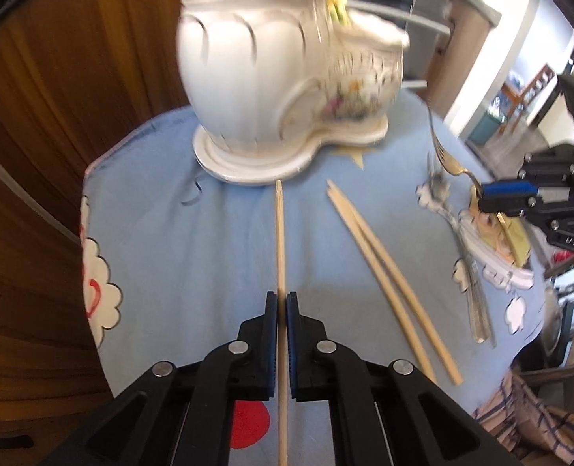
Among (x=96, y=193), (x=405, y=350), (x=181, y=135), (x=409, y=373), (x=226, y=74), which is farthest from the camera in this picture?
(x=181, y=135)

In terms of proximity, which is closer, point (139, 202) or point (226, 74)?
point (226, 74)

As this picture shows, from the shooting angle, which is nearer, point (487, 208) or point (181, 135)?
point (487, 208)

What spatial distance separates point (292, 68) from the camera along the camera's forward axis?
0.098 m

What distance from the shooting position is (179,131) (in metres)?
0.199

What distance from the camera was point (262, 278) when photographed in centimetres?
15.3

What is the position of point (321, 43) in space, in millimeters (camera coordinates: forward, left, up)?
(95, -19, 97)

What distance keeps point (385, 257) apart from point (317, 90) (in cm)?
12.0

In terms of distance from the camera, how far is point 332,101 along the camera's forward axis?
0.469 feet

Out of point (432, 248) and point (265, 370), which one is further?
point (432, 248)

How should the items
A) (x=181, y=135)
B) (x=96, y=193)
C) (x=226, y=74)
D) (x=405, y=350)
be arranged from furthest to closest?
(x=181, y=135), (x=96, y=193), (x=405, y=350), (x=226, y=74)

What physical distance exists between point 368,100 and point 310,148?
6.0 centimetres

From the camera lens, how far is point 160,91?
28.9cm

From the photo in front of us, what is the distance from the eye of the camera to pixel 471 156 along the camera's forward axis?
0.244 meters

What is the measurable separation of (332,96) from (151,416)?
179mm

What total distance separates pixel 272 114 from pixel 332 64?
49 millimetres

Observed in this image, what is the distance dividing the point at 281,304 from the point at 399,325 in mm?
89

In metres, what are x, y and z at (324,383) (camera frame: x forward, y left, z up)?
(0.065, -0.012, -0.047)

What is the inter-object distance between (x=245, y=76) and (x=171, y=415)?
0.449 feet

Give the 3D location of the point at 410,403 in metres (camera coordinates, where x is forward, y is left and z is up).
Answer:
(0.048, -0.035, -0.047)

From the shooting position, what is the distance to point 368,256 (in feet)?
0.541

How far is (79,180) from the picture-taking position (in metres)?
0.304

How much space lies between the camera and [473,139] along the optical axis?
1067 millimetres
